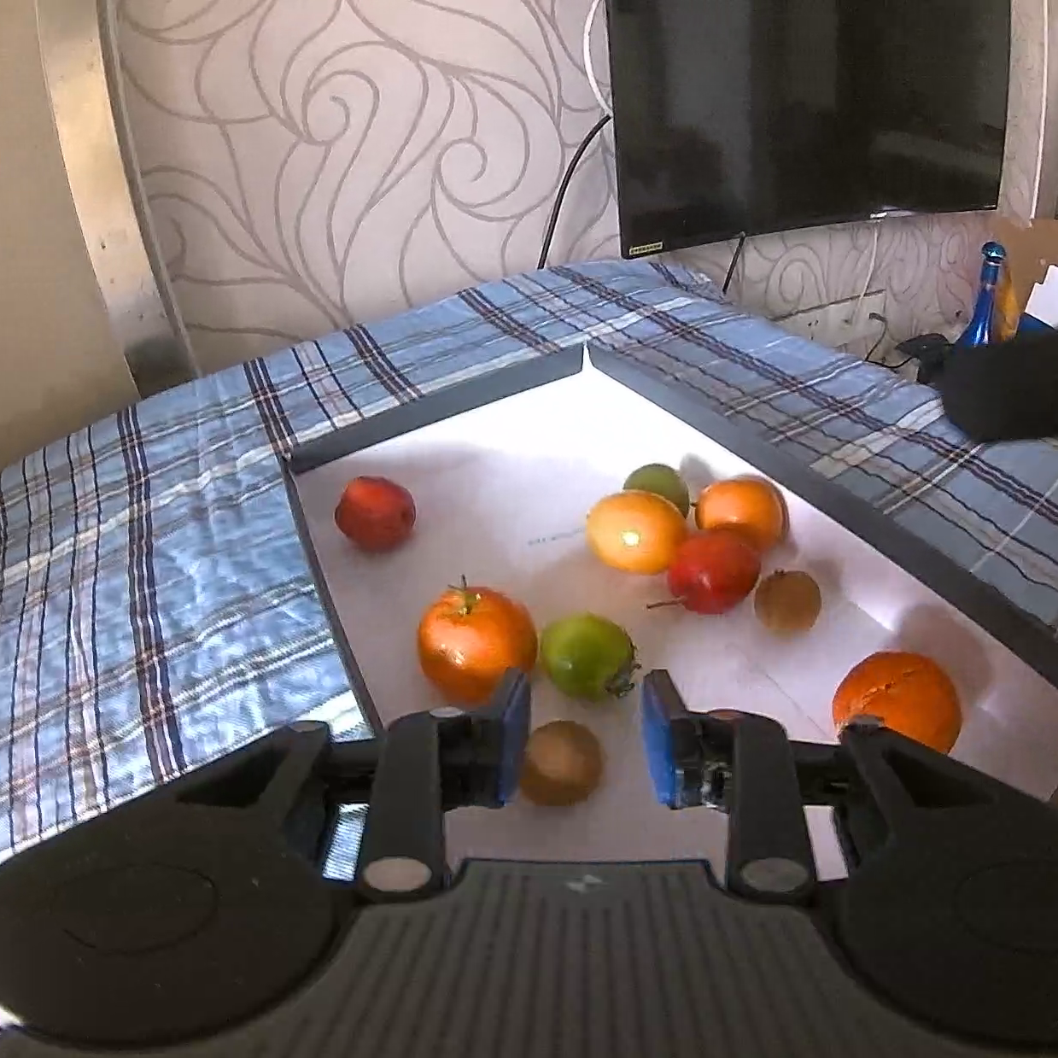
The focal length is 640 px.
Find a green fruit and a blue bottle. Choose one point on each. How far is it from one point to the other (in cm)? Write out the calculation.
Green fruit: at (586, 653), depth ~ 19.3 cm
Blue bottle: at (994, 256), depth ~ 89.7 cm
Difference across the image ~ 91.2 cm
Depth difference = 89.7 - 19.3 = 70.4 cm
Total distance = sqrt(difference across the image**2 + depth difference**2) = sqrt(91.2**2 + 70.4**2) = 115.2 cm
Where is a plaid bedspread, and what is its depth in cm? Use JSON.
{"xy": [116, 614], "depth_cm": 26.0}
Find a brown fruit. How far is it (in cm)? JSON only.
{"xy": [562, 761], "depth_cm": 17.4}
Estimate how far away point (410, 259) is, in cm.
59.6
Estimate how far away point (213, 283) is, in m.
0.497
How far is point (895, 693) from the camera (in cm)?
16.0
